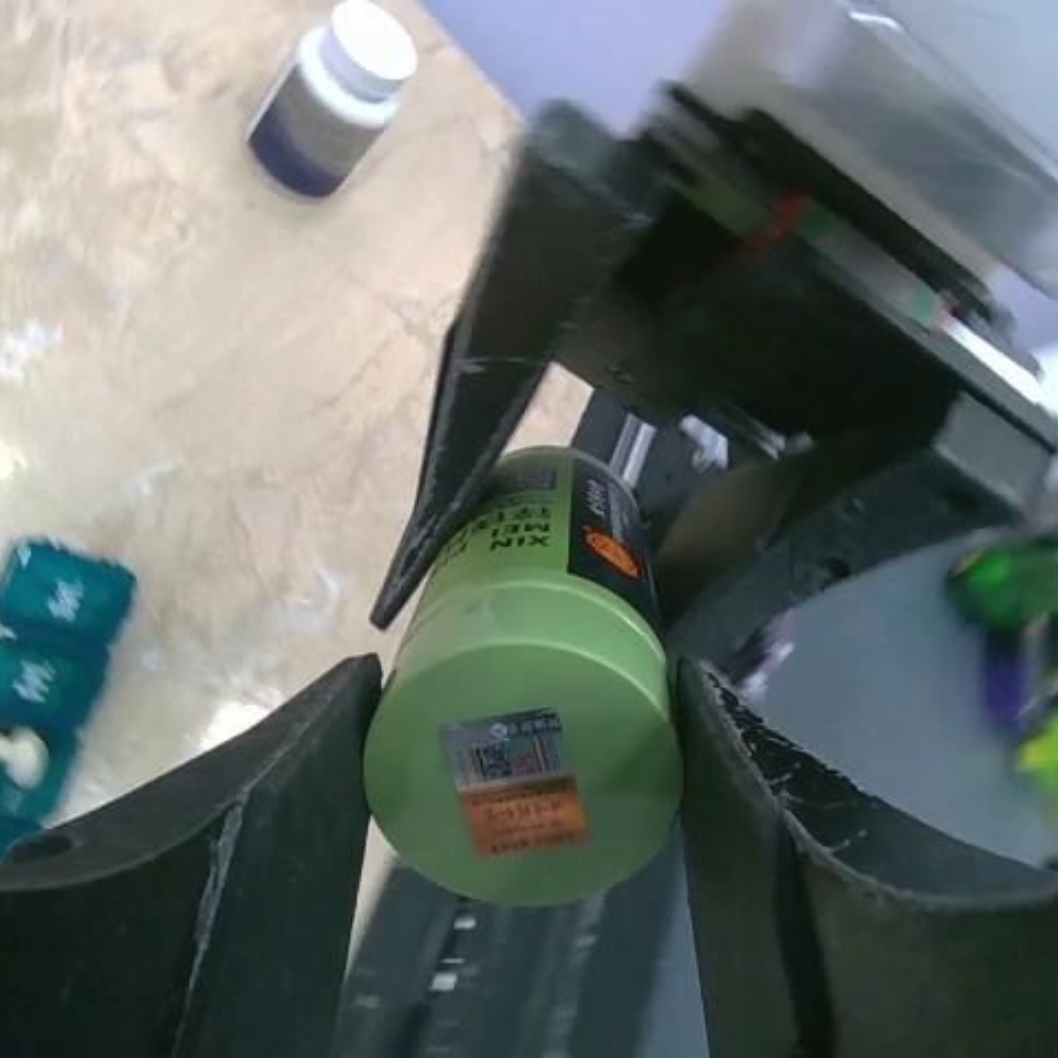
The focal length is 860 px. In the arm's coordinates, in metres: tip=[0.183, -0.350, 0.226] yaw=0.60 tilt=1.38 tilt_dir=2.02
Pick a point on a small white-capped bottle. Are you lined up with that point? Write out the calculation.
Small white-capped bottle: pixel (331, 100)
Going straight down, the gripper lands at: (526, 677)
Offset right in the picture: about -0.011 m
Offset up in the picture: about 0.297 m
Picture right, in the arm's axes = (cos(yaw), sin(yaw)) = (cos(0.60), sin(0.60)) = (0.825, 0.565)
Picture up, in the arm's axes = (-sin(yaw), cos(yaw)) = (-0.565, 0.825)
Move = offset right * picture right + offset up * picture up = -0.011 * (0.825, 0.565) + 0.297 * (-0.565, 0.825) = (-0.177, 0.239) m
Target = tip + move = (0.183, -0.350) + (-0.177, 0.239) = (0.006, -0.111) m
Distance to move = sqrt((-0.177)^2 + 0.239^2) = 0.297 m
Lined up (within 0.02 m)? 0.297 >= 0.02, so no
